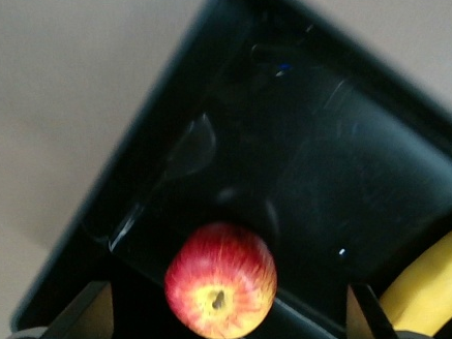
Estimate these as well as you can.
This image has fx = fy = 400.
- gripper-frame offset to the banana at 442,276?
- 13.3 cm to the right; 2.7 cm down; 9.6 cm forward
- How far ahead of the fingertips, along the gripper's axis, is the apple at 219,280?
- 7.8 cm
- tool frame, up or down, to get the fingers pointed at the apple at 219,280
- down
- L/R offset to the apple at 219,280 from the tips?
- 1.1 cm to the left
